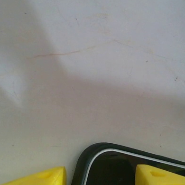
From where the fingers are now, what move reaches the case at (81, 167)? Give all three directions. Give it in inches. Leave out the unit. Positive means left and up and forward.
(0.4, 0.1, 0.0)

